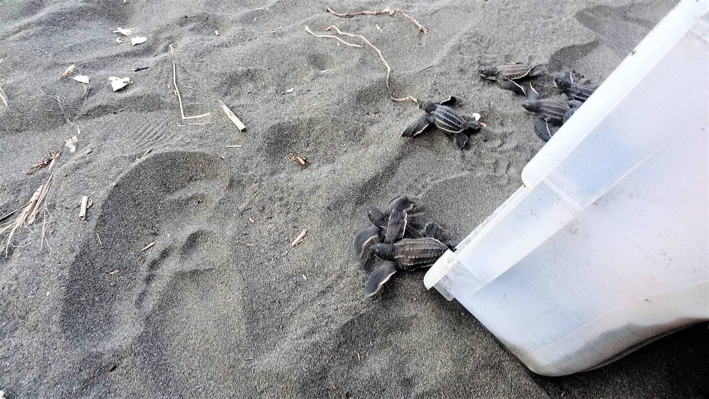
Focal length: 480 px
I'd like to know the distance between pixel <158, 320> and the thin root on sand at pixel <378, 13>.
408 millimeters
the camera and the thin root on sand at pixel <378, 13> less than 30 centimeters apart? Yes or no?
no
